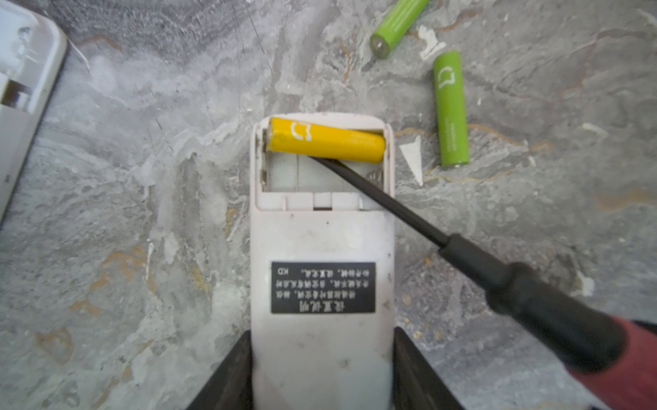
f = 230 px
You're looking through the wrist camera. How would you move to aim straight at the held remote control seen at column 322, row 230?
0.1 cm right and 4.5 cm up in the end effector's frame.
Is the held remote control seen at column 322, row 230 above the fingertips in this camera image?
Yes.
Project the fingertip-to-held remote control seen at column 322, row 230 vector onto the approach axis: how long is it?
The held remote control seen at column 322, row 230: 0.8 cm.
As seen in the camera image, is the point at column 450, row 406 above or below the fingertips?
The point at column 450, row 406 appears below the fingertips in the camera image.
